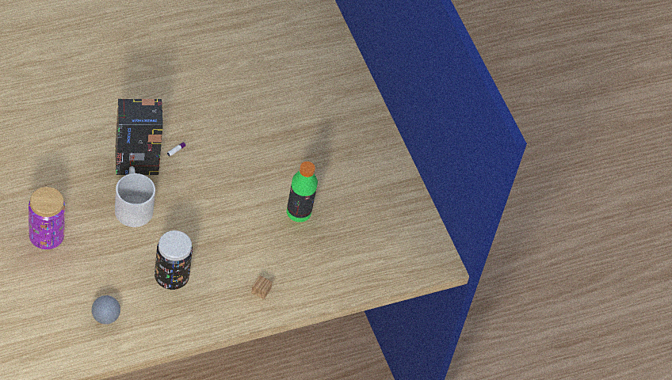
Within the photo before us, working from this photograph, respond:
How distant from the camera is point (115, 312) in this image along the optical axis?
12.071 feet

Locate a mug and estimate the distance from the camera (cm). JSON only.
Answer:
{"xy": [135, 199], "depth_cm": 389.0}

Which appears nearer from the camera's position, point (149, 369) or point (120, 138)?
point (120, 138)

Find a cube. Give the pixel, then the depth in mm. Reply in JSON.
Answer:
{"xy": [261, 287], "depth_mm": 3773}

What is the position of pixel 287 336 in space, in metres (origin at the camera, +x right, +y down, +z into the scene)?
(-0.117, 0.351, 4.529)

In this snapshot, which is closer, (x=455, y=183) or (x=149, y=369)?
(x=455, y=183)

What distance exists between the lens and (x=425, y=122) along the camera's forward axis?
3925mm

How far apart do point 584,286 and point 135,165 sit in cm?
135.4

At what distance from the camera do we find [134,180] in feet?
12.635

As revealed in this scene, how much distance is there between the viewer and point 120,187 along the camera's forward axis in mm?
3840

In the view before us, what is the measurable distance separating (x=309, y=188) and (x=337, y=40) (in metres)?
0.515

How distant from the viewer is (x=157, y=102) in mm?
3831

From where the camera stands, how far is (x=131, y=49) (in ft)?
13.536

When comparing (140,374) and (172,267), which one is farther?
(140,374)

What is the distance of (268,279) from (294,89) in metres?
0.523

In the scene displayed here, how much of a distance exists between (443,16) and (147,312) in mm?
827

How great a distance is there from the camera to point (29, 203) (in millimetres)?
3721

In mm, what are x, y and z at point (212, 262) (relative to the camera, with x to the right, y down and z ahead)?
(-250, 147, 3829)

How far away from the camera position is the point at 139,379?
440.8cm
